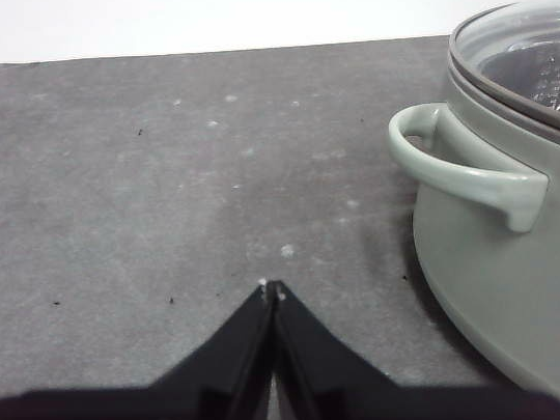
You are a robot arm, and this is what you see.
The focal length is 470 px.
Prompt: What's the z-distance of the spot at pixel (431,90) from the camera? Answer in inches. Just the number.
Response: 21.9

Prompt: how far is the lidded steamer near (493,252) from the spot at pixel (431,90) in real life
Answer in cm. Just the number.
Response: 40.1

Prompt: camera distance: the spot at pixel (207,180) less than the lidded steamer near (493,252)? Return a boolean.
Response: False

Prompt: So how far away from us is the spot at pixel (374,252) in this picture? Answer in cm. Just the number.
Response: 32.8

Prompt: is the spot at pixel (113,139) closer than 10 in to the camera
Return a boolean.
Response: False

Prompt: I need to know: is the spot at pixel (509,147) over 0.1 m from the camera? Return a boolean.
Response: True

